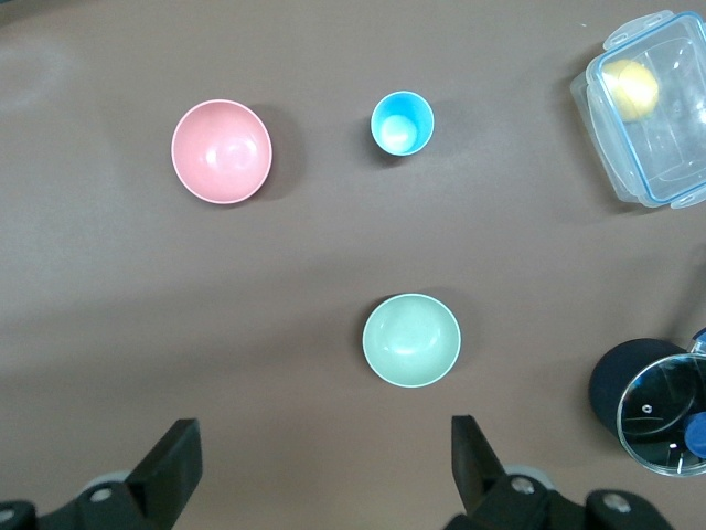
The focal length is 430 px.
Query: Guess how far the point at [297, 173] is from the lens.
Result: Roughly 61.4cm.
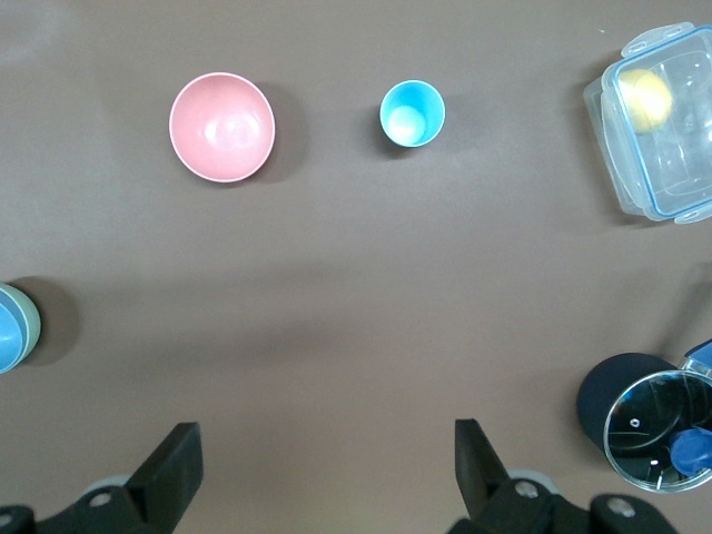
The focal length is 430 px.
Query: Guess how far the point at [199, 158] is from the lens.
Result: Roughly 58.0cm.
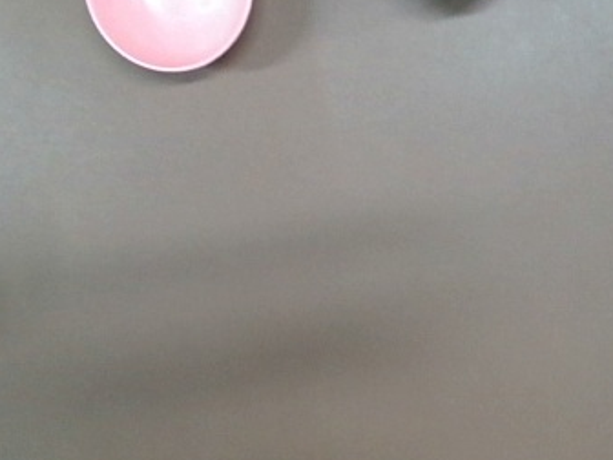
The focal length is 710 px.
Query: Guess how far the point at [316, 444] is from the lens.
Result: Roughly 66.6cm.
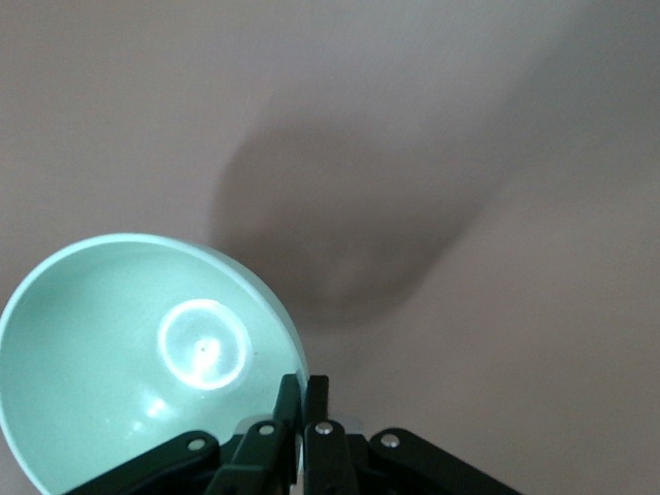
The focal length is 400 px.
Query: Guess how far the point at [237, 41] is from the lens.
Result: Roughly 21.9cm.
